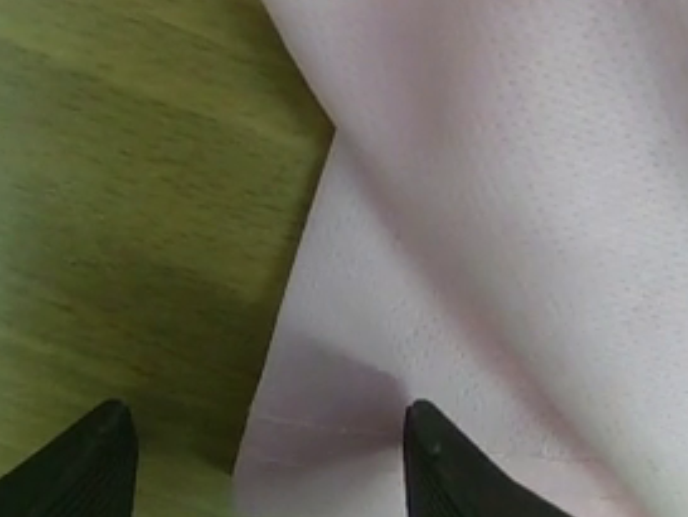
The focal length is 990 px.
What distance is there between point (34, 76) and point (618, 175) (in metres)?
0.078

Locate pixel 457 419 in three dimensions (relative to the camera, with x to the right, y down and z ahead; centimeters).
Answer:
(1.8, 2.6, 15.7)

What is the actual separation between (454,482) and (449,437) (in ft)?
0.060

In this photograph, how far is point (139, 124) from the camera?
0.454ft

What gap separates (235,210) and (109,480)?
0.139 feet

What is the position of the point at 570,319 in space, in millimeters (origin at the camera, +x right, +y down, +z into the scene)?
(30, 8, 131)

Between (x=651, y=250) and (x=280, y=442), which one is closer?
(x=651, y=250)

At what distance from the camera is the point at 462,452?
4.72 inches

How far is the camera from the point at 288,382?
15.3 cm

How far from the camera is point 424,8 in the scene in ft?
0.399

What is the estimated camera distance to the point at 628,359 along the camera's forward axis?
13.3 centimetres

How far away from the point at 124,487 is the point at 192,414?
0.019 meters

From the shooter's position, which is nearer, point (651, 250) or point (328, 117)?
point (651, 250)

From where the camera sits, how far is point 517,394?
153 millimetres

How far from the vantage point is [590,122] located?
116 mm

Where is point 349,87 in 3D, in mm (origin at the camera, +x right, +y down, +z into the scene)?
(1, -23, 132)

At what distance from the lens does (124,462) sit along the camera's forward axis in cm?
13.8

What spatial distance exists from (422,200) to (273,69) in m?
0.028

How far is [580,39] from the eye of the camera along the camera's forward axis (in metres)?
0.111
